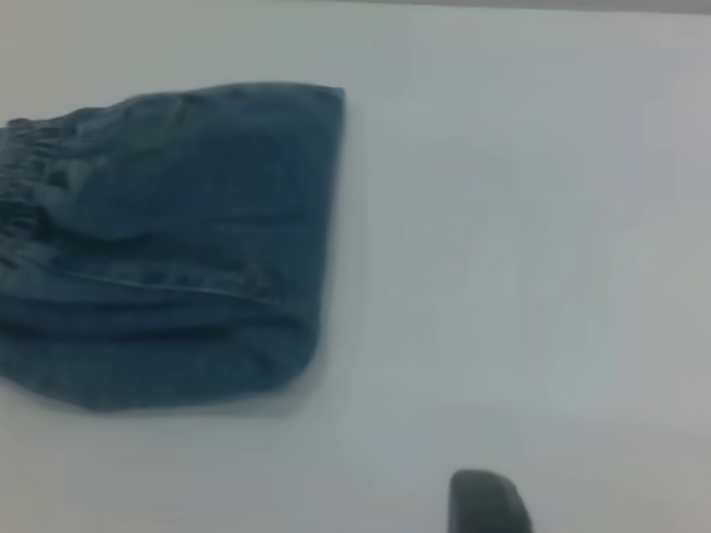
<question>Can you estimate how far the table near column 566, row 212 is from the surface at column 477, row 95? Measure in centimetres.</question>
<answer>12.1 centimetres</answer>
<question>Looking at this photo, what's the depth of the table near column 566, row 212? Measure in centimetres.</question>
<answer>57.6 centimetres</answer>
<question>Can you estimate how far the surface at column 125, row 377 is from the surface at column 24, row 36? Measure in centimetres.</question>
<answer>36.2 centimetres</answer>
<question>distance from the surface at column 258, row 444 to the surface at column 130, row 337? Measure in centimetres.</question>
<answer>9.6 centimetres</answer>
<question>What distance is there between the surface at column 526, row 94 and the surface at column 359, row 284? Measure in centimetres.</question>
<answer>19.4 centimetres</answer>
